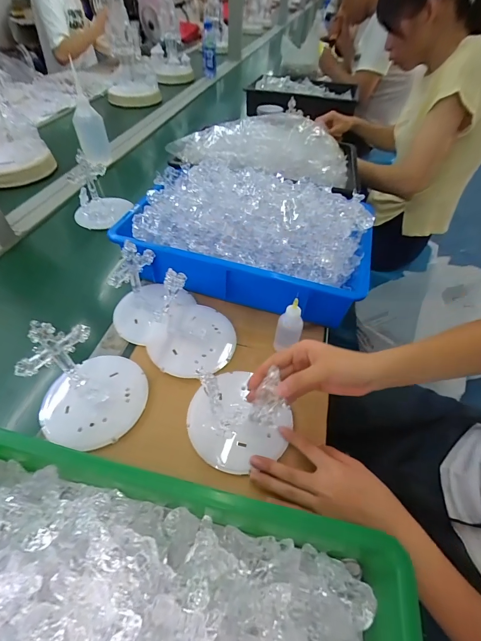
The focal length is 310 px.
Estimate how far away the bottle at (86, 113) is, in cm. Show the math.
Edges: (70, 59), (106, 167)
Physical size: about 29.7 cm
Size in the image = sqrt((106 - 70)^2 + (167 - 59)^2) = 114 px
Distance = focal length * physical size / size in the image = 310 * 29.7 / 114 = 80.8 cm
